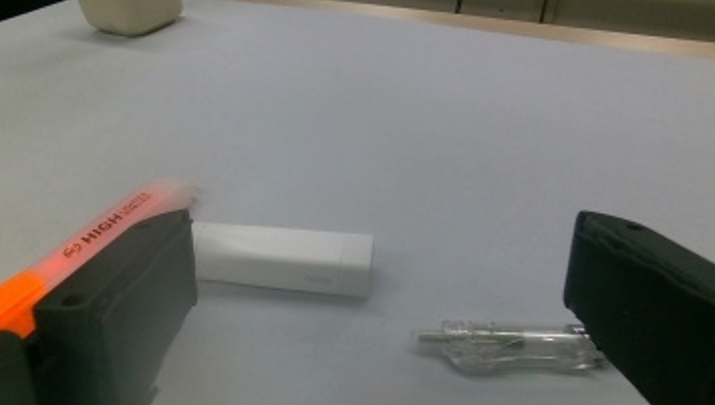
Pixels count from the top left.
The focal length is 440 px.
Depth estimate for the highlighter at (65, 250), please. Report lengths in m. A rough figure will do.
roughly 0.18 m
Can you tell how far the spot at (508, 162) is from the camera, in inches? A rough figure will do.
roughly 10 in
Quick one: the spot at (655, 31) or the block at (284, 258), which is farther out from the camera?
the spot at (655, 31)
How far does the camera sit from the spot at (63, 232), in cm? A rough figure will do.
roughly 21 cm
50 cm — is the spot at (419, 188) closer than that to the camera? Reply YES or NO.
YES
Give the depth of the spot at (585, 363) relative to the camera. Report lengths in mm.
roughly 154 mm
